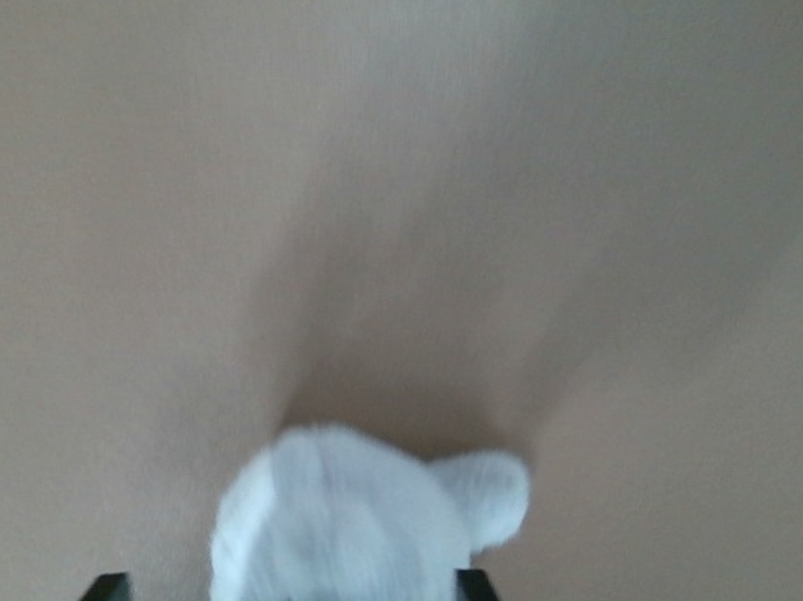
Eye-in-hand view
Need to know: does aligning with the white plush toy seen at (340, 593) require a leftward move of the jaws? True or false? false
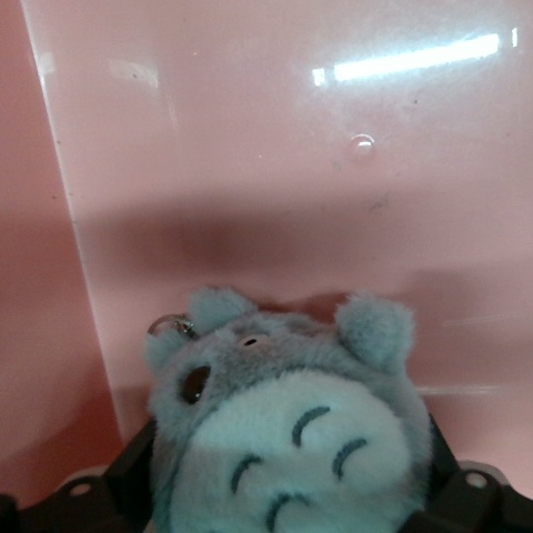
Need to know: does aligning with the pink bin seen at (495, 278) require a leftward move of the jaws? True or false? false
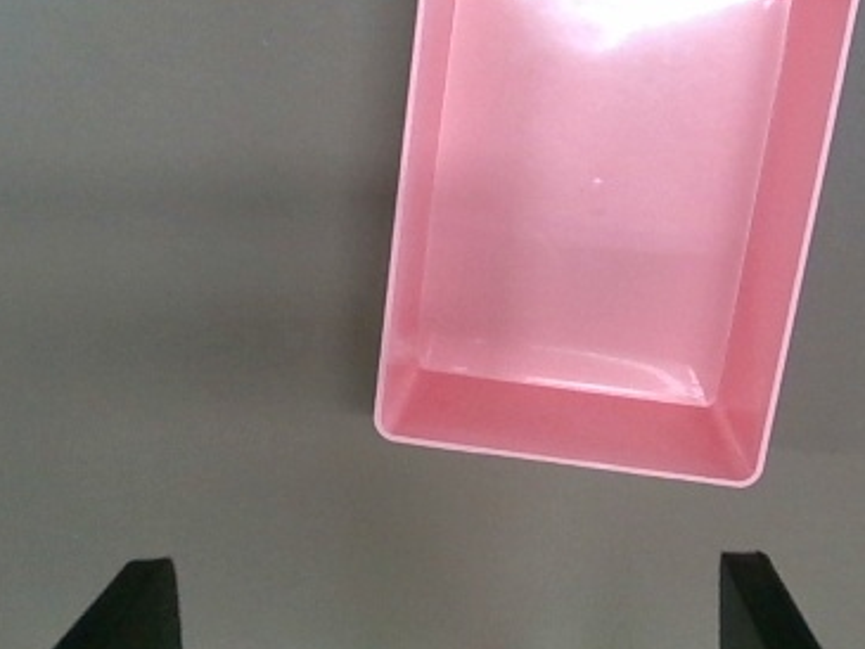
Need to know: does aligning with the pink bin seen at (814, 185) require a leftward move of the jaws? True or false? false
